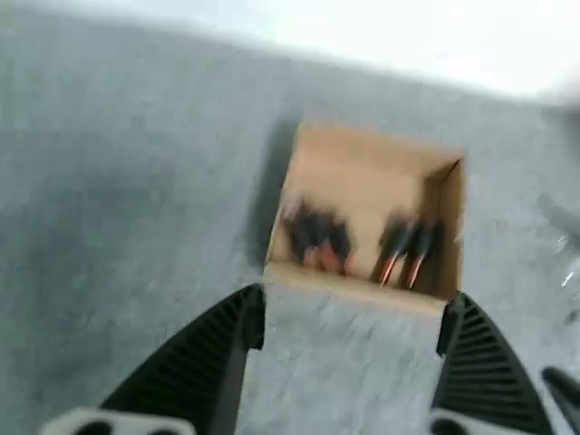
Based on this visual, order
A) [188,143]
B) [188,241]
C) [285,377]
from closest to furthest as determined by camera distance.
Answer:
[285,377] < [188,241] < [188,143]

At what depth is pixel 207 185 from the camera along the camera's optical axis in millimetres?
384

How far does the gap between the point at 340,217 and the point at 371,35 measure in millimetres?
205

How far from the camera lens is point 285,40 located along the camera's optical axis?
0.459m

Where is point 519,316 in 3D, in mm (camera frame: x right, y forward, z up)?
(192, 361, -87)

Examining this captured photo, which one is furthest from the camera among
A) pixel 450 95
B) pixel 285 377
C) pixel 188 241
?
pixel 450 95

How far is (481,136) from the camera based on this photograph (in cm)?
43.1

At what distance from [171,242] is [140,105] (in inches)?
5.95

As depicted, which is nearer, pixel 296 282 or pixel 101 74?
pixel 296 282

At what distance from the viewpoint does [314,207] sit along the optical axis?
382mm

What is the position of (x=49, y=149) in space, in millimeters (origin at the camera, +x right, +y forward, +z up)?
(-236, 385, 64)

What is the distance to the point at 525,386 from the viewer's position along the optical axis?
0.082 metres

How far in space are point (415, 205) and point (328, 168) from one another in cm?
9.1

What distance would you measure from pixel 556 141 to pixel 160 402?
1.571 ft

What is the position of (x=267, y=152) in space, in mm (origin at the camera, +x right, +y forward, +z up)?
(-33, 403, 64)

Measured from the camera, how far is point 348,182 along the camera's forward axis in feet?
1.298

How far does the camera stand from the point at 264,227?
372 mm

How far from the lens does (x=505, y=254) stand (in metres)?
0.382

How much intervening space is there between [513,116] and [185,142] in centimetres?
34.7

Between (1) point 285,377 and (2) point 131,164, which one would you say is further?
(2) point 131,164

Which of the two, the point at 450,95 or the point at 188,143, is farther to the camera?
the point at 450,95

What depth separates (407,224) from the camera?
0.375 metres

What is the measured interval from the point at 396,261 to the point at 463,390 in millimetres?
290
